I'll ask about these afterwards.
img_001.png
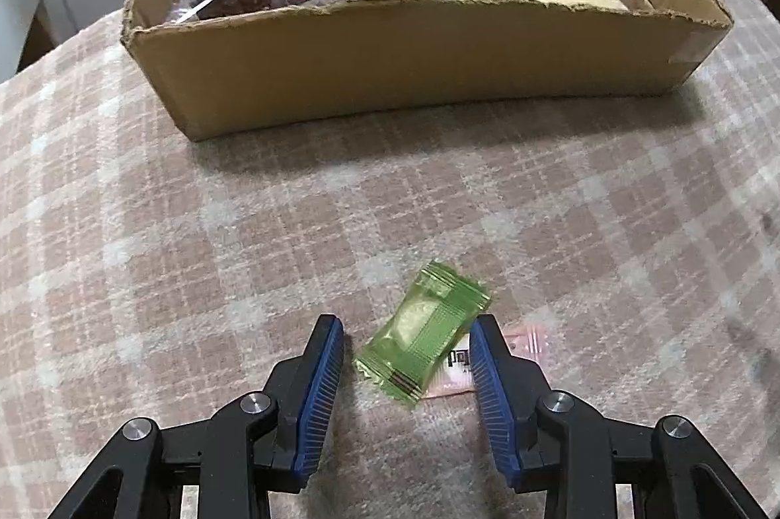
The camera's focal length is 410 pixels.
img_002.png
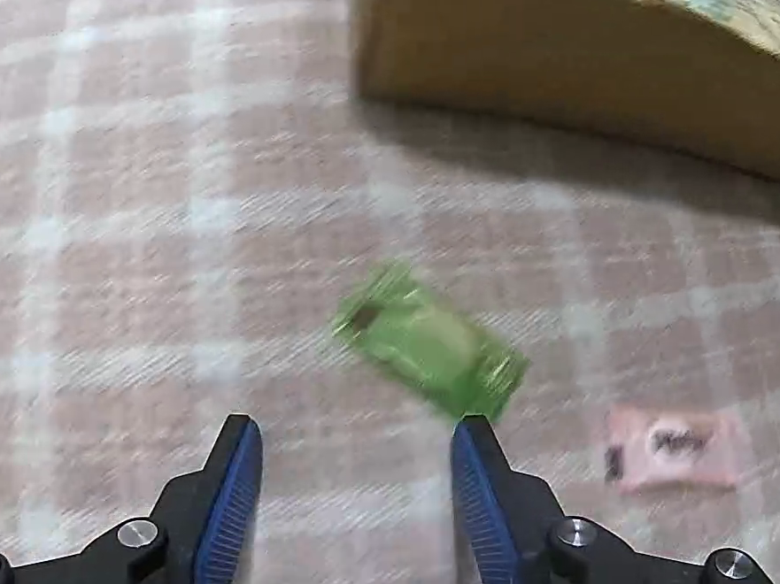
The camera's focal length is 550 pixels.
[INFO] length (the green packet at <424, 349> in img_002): 4.7 centimetres
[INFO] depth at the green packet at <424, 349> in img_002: 13.0 centimetres
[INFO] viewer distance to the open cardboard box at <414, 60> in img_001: 12.8 centimetres
